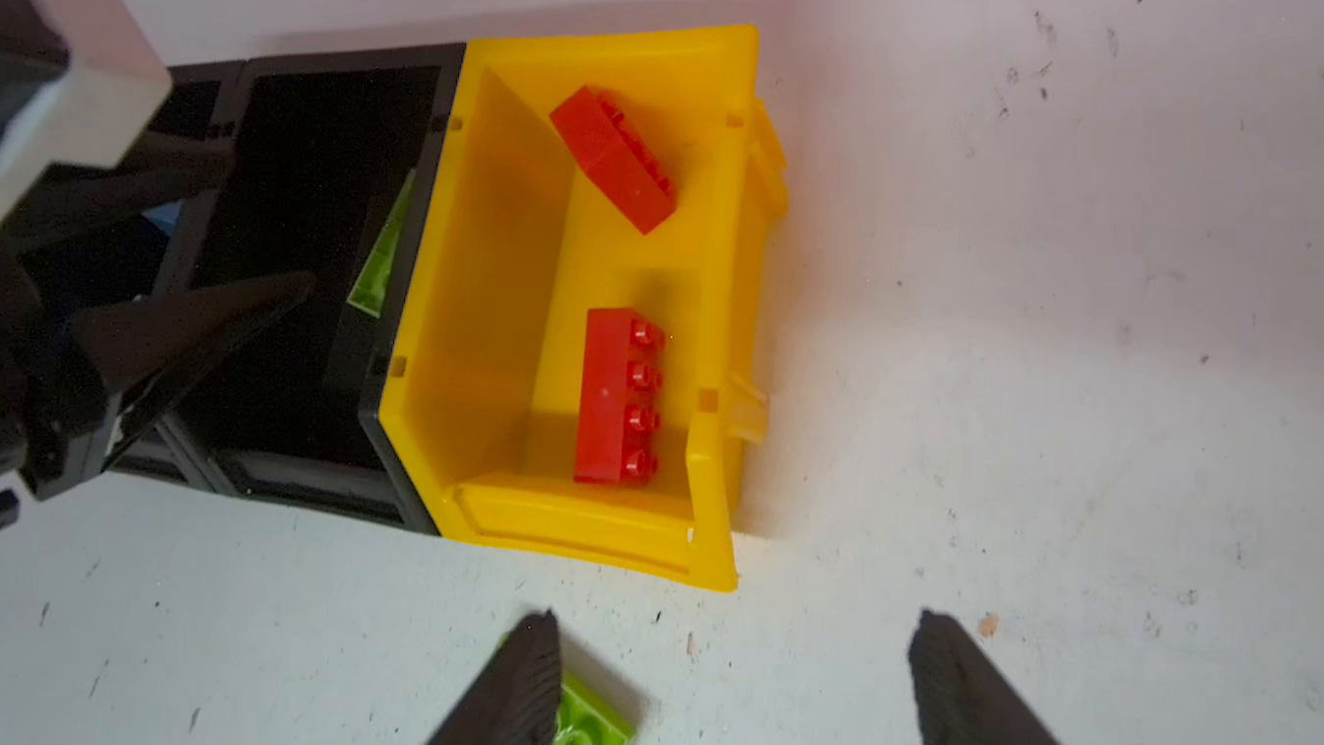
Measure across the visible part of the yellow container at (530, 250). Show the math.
Real span ≈ 18.3 cm
Edges: (546, 552), (647, 35)
Span in pixels = sqrt((647 - 546)^2 + (552 - 35)^2) = 527 px
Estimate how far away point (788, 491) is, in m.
0.262
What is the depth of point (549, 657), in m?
0.087
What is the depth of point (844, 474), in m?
0.258
